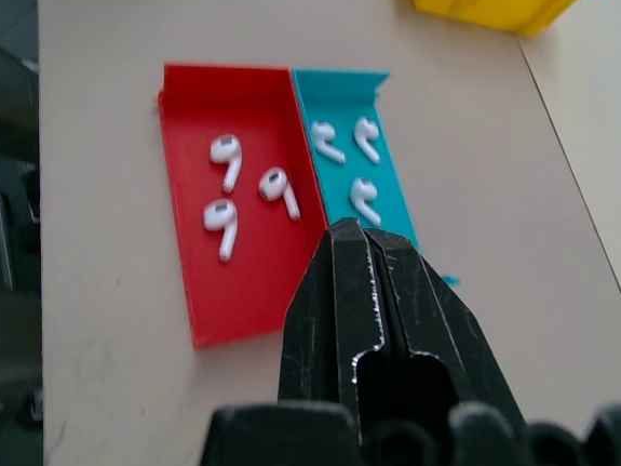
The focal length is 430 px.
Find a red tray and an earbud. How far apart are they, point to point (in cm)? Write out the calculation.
Red tray: at (238, 298), depth ~ 22.5 cm
Earbud: at (274, 185), depth ~ 24.6 cm
Difference across the image ~ 6.3 cm
Depth difference = 24.6 - 22.5 = 2.1 cm
Distance = sqrt(difference across the image**2 + depth difference**2) = sqrt(6.3**2 + 2.1**2) = 6.6 cm
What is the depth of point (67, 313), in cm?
20.0
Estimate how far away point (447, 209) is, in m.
0.298
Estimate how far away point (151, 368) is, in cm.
20.2
